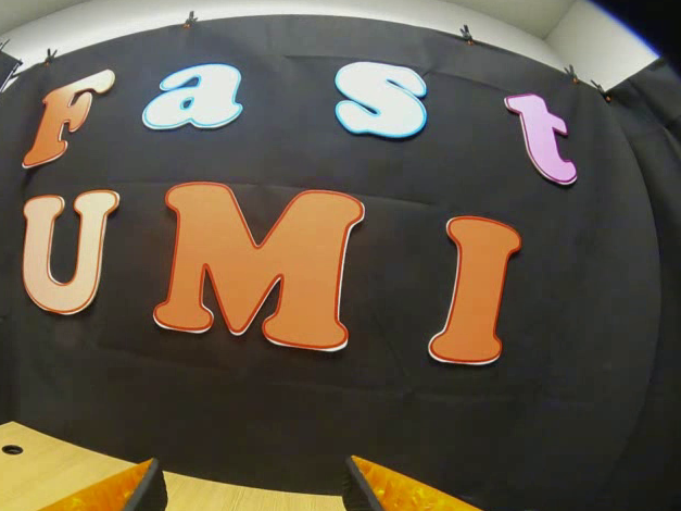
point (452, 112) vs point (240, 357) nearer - point (240, 357)
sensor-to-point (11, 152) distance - 61.4cm
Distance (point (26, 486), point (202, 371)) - 50.0cm
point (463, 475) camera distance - 52.7cm
